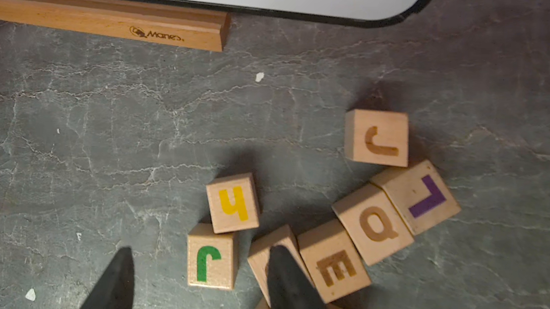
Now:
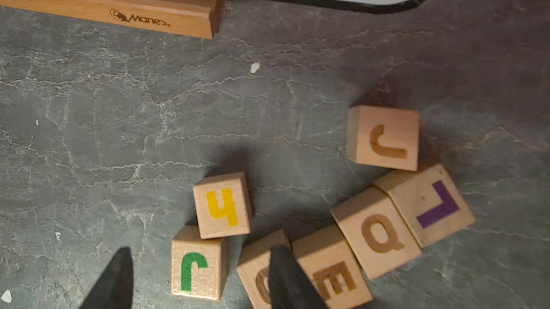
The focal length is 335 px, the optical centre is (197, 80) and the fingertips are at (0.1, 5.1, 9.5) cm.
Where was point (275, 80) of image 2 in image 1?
[278, 88]
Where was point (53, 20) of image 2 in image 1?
[72, 36]
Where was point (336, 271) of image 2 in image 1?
[337, 259]
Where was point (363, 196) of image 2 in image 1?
[360, 191]
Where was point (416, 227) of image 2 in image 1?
[408, 217]
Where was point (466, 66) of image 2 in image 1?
[450, 72]
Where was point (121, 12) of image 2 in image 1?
[139, 29]
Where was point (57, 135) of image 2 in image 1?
[77, 143]
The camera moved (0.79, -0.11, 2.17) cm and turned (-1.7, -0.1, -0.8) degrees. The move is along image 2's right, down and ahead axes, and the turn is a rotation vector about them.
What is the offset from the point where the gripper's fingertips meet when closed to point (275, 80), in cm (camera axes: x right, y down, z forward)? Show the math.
Match in image 1: (278, 88)
Lens distortion: small
Corrected for the turn = (278, 88) rotated by (1.7, 0.1, 0.8) degrees = (279, 79)
Shift in x = 279 − 275 = 4 px, too small to triangulate
Estimated depth ≈ 22.2 cm
Right of the camera = (x − centre x) × depth ÷ focal length = (275 − 197) × 22.2 ÷ 335 = 5.2 cm
Down from the camera = (y − centre y) × depth ÷ focal length = (80 − 80) × 22.2 ÷ 335 = 0.0 cm
From the fingertips = (right, down, depth) − fingertips = (5.2, 0.0, 22.2) − (0.1, 5.1, 9.5) = (5.1, -5.1, 12.7) cm
If I closed now, would that point be between the fingertips? no
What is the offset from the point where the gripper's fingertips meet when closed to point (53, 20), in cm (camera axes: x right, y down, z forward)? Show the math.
Match in image 1: (72, 36)
Lens distortion: small
Corrected for the turn = (72, 36) rotated by (1.7, 0.1, 0.8) degrees = (73, 24)
Shift in x = 73 − 53 = 20 px
Pixels from centre = 73 − 197 = -124 px
Depth = (focal length × move right − pixels from centre × move ahead) ÷ shift = (335 × 0.79 − (-124) × 2.17) ÷ 20 = (264.65 − (-269.08)) ÷ 20 = 533.73 ÷ 20 = 26.7 cm
Right of the camera ≈ -11.5 cm
Down from the camera ≈ -4.4 cm
From the fingertips = (right, down, depth) − fingertips = (-11.5, -4.4, 26.7) − (0.1, 5.1, 9.5) = (-11.6, -9.5, 17.2) cm
If I closed now, would that point be between the fingertips? no
